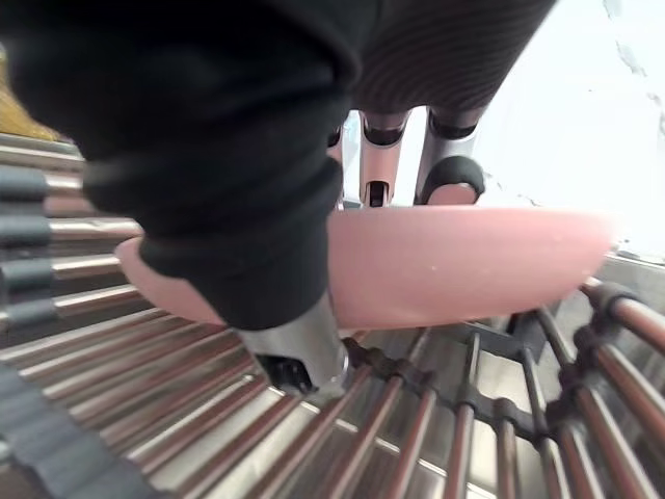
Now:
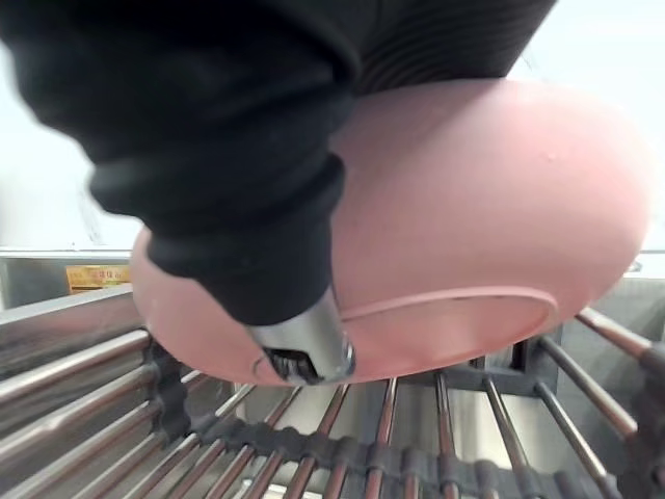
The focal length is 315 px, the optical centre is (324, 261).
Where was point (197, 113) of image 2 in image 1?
on the gripper
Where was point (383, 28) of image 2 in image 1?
on the gripper
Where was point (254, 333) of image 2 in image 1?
on the gripper
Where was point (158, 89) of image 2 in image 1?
on the gripper
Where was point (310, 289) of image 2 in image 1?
on the gripper
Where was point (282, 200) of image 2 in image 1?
on the gripper
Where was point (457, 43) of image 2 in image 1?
on the gripper
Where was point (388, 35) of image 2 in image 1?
on the gripper
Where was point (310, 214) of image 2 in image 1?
on the gripper
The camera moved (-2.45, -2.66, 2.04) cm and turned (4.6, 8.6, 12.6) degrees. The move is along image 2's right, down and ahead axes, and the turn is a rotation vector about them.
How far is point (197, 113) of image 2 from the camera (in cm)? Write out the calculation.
In image 1: it moves with the camera, so can't triangulate
Depth by eye: about 4.1 cm
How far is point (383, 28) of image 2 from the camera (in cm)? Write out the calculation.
In image 1: it moves with the camera, so can't triangulate
Depth by eye: about 6.1 cm
